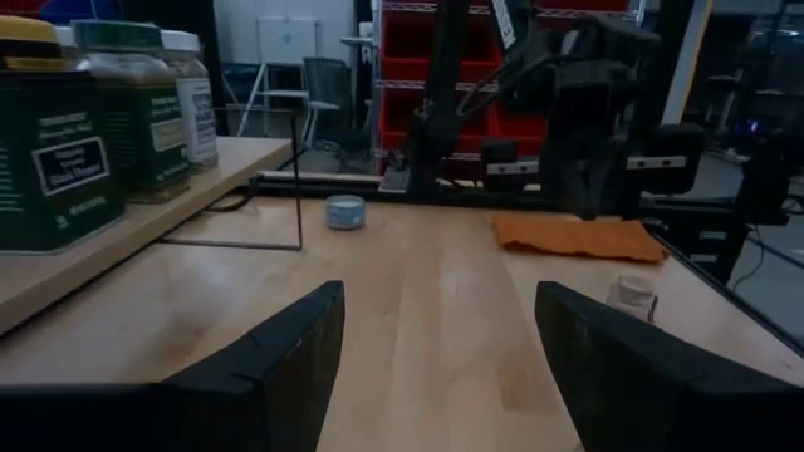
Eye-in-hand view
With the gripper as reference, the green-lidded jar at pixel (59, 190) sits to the left.
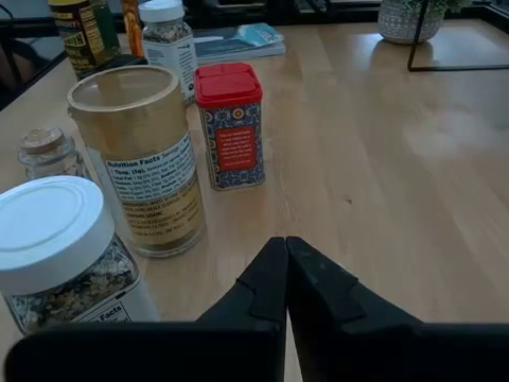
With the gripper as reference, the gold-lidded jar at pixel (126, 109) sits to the left.
